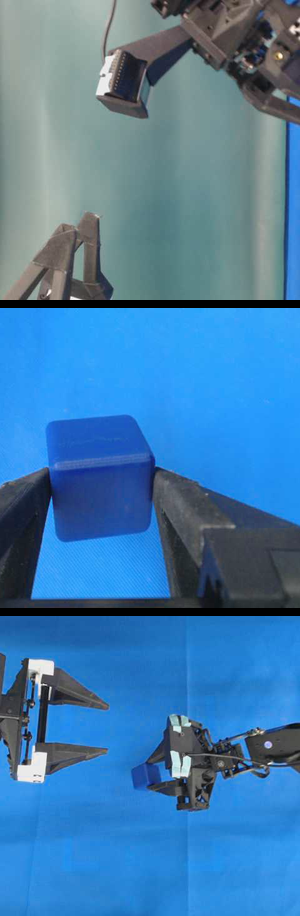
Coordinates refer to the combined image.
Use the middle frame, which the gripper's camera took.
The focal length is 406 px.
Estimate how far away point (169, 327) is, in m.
0.264
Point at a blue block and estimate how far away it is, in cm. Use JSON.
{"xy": [99, 477], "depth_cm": 12.7}
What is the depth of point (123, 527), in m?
0.142
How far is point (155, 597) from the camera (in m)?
0.225
